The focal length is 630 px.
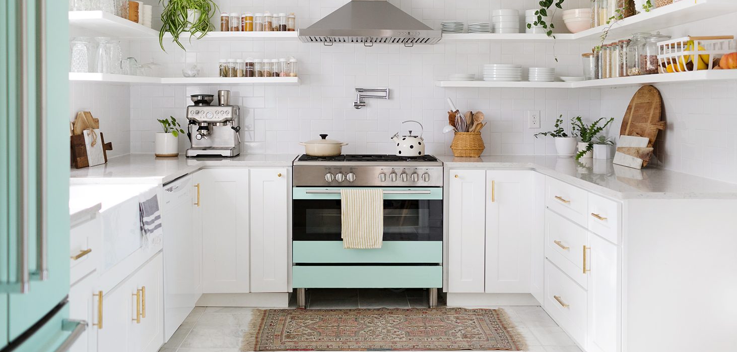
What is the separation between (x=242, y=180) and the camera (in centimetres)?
373

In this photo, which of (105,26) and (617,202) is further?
(105,26)

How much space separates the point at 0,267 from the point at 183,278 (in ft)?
7.00

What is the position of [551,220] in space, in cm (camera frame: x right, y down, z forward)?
(100, 24, 344)

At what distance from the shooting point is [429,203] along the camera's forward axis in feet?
12.4

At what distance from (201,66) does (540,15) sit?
2289mm

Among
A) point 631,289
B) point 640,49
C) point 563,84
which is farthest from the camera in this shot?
point 563,84

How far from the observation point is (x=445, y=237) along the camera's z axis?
3794 mm

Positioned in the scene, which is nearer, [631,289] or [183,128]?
[631,289]

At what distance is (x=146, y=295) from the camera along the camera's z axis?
2711mm

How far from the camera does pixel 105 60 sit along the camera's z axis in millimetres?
3275

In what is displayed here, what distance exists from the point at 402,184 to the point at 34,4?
2.60 m

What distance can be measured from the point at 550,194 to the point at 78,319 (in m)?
2.44

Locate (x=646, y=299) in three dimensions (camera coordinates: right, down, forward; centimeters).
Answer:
(111, 49, 252)

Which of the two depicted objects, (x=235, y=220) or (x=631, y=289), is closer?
(x=631, y=289)

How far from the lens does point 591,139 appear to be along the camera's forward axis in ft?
13.8

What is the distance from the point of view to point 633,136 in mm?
3573

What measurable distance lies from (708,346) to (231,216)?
2.52 m

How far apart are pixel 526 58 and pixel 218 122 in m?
2.13

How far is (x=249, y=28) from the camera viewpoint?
162 inches

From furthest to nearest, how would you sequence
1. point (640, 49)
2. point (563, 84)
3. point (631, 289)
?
point (563, 84)
point (640, 49)
point (631, 289)

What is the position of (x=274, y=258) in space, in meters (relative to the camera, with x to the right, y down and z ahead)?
(-0.56, 0.50, 3.79)

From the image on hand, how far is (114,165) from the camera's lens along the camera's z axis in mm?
3591
